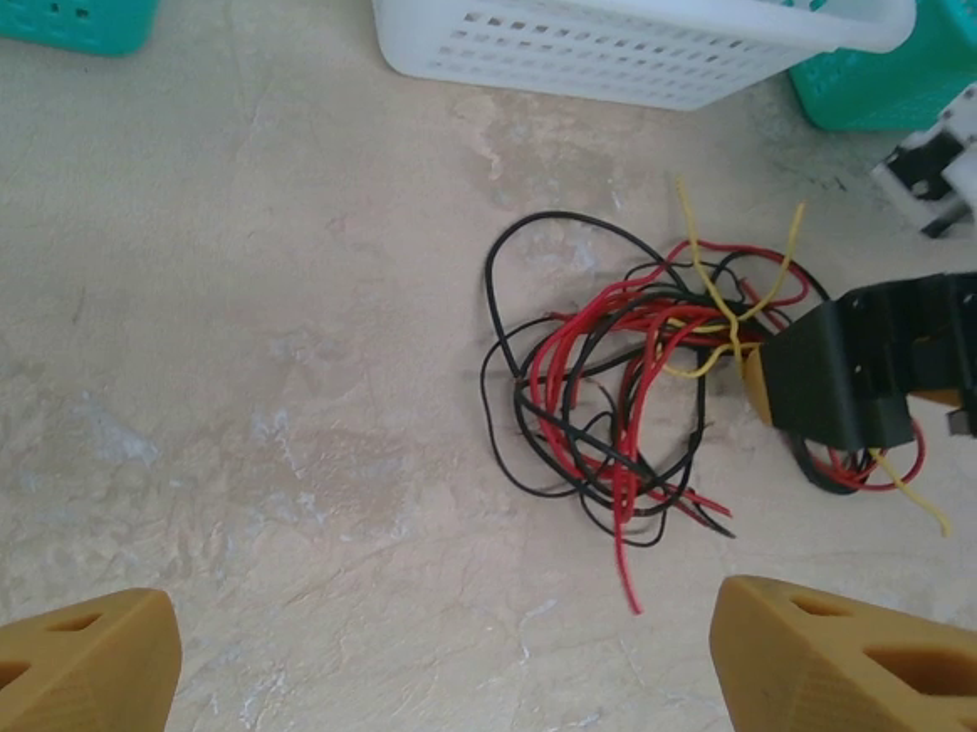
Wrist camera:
Which way must the teal basket at pixel (94, 14) move to reach the white basket at pixel (677, 41), left or right?

right

gripper needs to back off from the teal basket at pixel (94, 14) — up or down in the frame?

down

In the photo, which way is toward the white basket at pixel (677, 41) for the gripper, vertically speaking?

up

